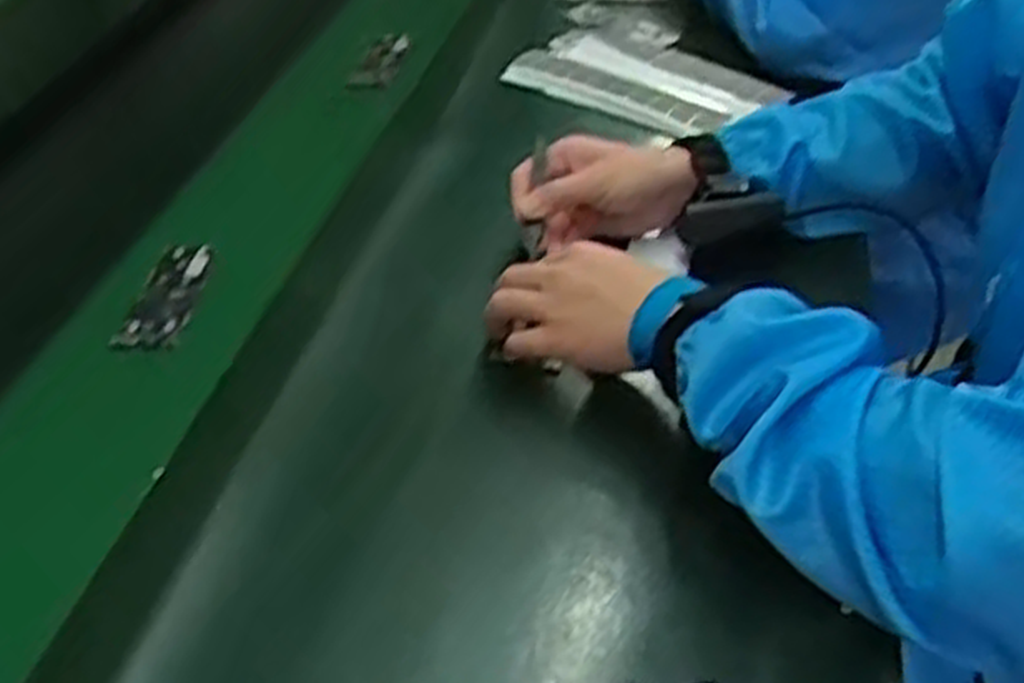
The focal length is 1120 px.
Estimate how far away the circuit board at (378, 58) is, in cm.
105.9
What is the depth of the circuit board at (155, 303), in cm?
75.8
